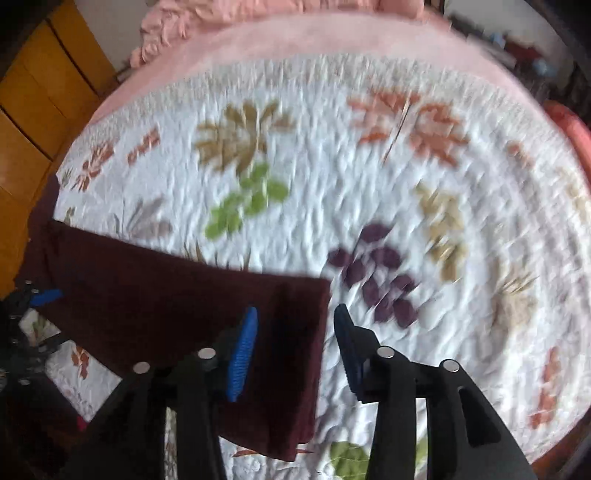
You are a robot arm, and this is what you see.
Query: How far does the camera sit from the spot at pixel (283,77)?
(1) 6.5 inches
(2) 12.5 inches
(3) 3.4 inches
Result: 2
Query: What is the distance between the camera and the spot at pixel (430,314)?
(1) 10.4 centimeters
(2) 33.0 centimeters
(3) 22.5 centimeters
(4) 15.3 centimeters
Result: 4
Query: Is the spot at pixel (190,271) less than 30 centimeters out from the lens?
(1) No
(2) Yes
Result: 2
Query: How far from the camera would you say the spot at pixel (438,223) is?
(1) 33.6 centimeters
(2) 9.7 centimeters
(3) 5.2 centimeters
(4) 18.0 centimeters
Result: 4
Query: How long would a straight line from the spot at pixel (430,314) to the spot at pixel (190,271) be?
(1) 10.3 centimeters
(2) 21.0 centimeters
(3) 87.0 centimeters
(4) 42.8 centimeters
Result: 2
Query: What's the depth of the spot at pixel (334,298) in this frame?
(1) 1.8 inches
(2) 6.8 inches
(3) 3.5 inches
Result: 2
